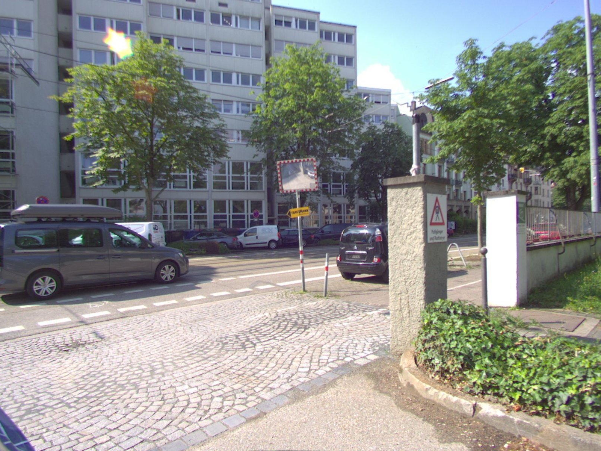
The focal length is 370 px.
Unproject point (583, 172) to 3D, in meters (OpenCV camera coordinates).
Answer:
(18.12, -3.32, 24.66)

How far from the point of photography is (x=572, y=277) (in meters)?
5.81

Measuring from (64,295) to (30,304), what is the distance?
91cm

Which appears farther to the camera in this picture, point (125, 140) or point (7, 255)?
point (125, 140)

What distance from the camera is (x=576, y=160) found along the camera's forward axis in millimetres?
25124

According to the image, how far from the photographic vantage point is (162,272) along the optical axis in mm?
9606

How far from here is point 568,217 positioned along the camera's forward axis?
5.69m

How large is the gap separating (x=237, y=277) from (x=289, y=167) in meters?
24.5

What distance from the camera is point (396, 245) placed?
960 cm

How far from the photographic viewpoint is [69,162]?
3046cm

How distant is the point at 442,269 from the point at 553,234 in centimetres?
488

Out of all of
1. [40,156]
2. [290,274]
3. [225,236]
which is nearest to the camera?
[290,274]

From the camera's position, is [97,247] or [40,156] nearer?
[97,247]

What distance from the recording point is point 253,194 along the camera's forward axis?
119 ft

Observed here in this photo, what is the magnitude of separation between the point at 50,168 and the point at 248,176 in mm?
16352

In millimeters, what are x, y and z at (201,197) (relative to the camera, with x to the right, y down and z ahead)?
(-9827, -2647, 36776)

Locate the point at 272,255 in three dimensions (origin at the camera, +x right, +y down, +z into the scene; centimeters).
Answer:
(-139, 142, 1825)

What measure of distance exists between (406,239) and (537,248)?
3.68 metres

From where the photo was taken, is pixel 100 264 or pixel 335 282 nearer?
pixel 100 264

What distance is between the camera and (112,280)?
28.4 ft

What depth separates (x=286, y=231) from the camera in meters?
25.9

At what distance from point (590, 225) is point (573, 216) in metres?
2.97

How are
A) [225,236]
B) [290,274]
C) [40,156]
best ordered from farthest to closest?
[40,156]
[225,236]
[290,274]
